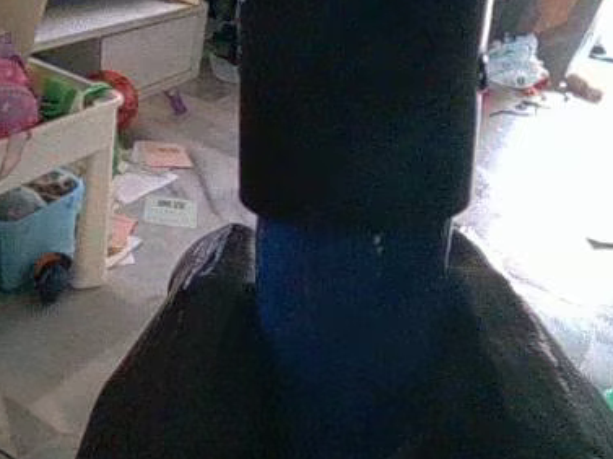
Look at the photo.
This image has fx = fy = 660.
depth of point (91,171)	114.8 cm.
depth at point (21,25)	106.0 cm.
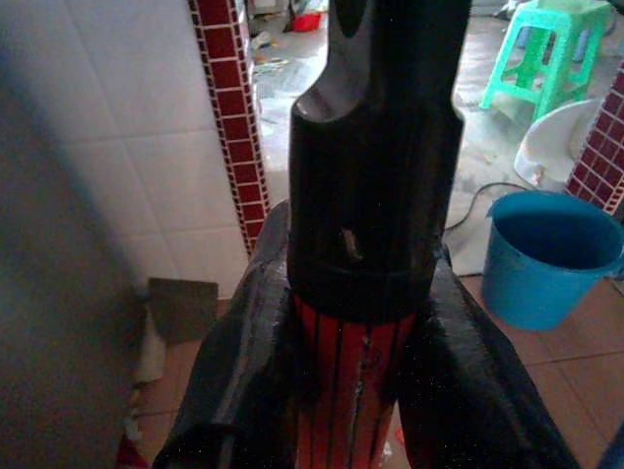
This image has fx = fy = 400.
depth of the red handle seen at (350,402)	6.9 cm.
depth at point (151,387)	90.0 cm.
